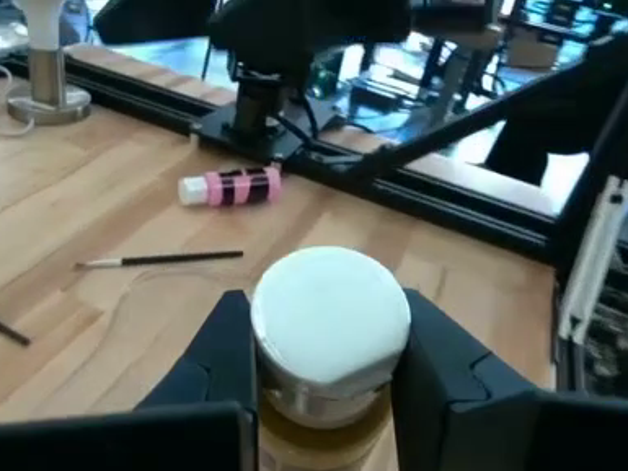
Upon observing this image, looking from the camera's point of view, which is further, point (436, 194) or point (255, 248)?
point (436, 194)

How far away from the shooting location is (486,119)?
1.695ft

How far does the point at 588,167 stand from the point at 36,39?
59.5cm

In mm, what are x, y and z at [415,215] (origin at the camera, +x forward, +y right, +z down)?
(595, 110, -22)

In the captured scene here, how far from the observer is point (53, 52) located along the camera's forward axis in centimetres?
58.4

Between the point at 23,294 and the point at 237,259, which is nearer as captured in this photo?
the point at 23,294

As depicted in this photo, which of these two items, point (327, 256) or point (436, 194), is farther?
point (436, 194)

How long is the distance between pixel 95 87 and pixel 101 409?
0.50m

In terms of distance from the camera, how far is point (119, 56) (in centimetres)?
82.8

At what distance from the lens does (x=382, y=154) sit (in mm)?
568

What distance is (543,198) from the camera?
2.177 feet

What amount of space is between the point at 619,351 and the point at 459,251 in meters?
0.20

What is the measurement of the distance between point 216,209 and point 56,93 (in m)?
0.27

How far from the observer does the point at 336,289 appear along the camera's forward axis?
9.4 cm

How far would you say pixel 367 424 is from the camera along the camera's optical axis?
0.10 m

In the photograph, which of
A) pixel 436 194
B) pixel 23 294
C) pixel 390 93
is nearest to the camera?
pixel 23 294

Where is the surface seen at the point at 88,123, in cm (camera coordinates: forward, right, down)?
(62.4, -27.7, -13.8)

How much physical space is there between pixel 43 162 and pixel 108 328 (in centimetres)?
25.5

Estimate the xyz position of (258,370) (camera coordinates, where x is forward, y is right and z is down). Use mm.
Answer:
(92, -10, 24)

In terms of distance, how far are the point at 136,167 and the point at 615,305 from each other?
52.2 cm

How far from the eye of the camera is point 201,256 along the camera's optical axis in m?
0.46

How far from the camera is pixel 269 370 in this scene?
88mm

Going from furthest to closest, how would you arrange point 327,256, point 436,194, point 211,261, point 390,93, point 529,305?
point 390,93 > point 436,194 > point 529,305 > point 211,261 > point 327,256
